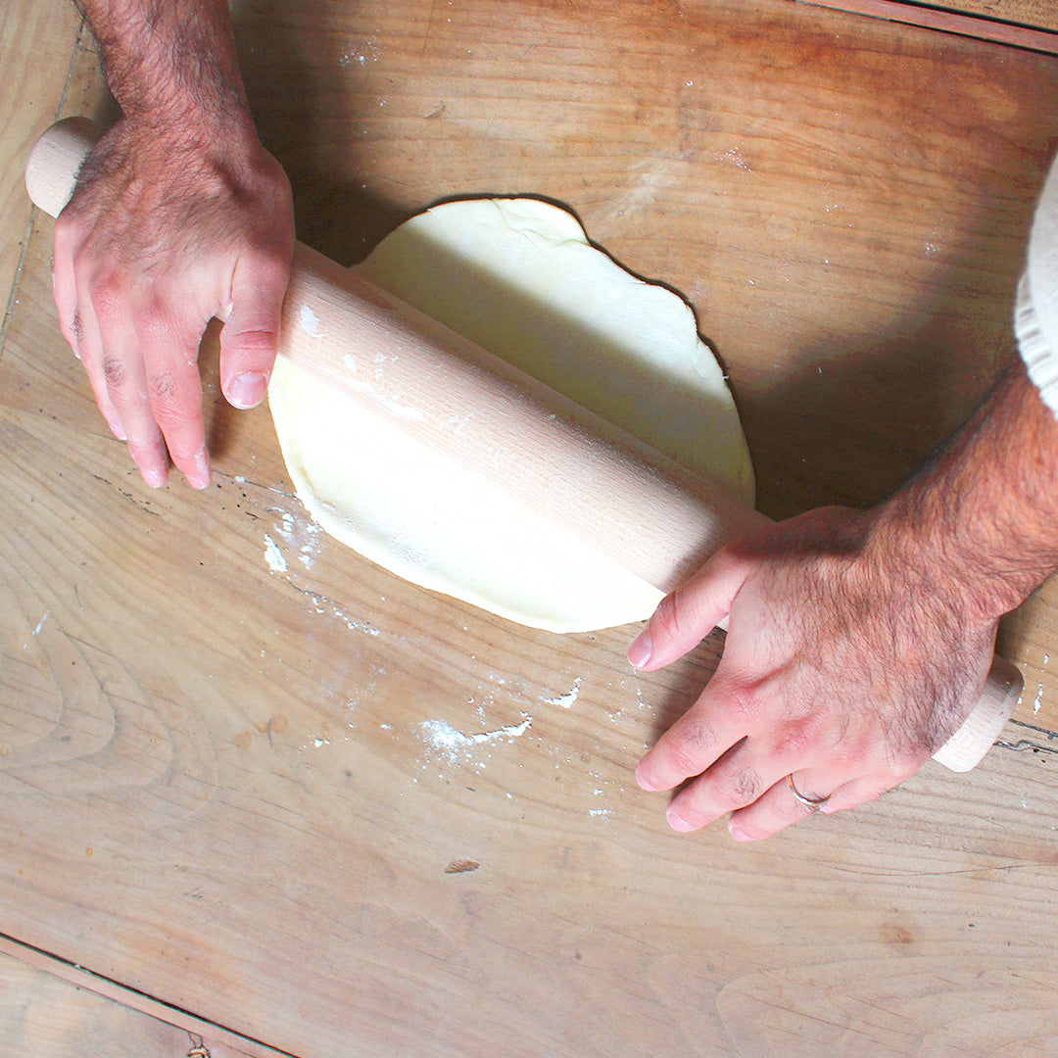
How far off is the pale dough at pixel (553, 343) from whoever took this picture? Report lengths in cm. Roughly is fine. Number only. 49
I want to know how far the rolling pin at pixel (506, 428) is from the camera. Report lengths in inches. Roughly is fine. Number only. 17
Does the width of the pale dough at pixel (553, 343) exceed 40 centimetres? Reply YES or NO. NO
